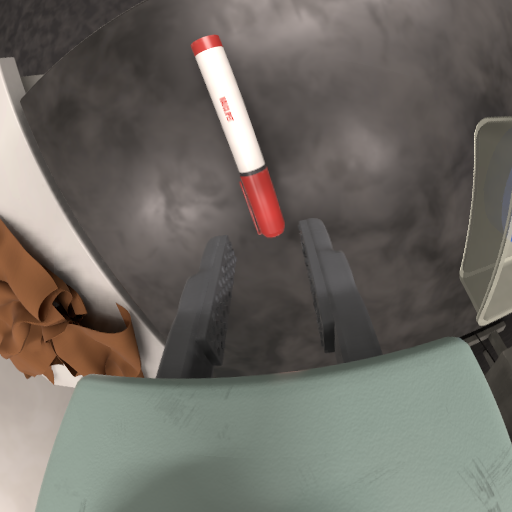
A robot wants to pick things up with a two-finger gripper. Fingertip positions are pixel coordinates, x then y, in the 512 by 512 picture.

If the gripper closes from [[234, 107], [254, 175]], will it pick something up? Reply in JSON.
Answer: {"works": false, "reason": "too_narrow"}

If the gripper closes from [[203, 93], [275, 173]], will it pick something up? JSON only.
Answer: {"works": false, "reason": "too_narrow"}

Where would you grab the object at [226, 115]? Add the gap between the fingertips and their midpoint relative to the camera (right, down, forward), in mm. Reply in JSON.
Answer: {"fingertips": [[213, 148], [273, 130]], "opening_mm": 39, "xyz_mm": [-8, -73, 149]}

